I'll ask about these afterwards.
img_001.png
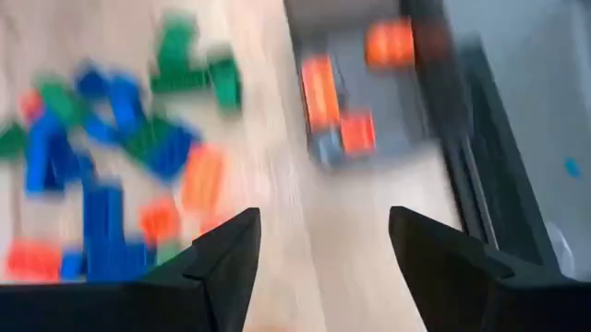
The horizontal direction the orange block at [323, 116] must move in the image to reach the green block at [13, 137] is left.
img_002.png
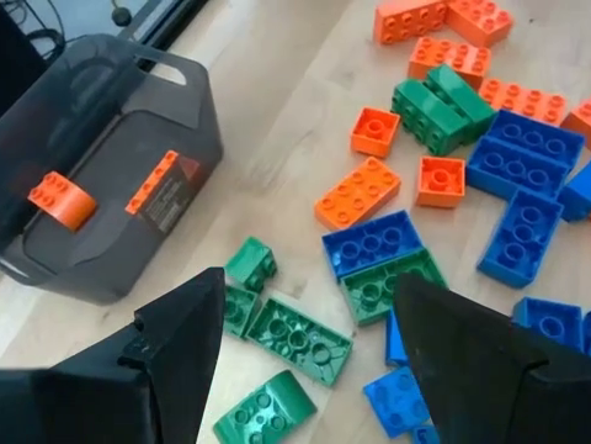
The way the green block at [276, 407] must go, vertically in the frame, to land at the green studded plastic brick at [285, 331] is up.
